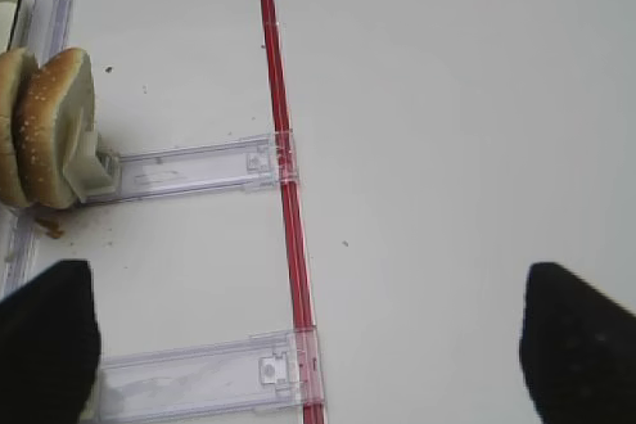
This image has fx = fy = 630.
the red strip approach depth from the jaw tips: 0.229 m
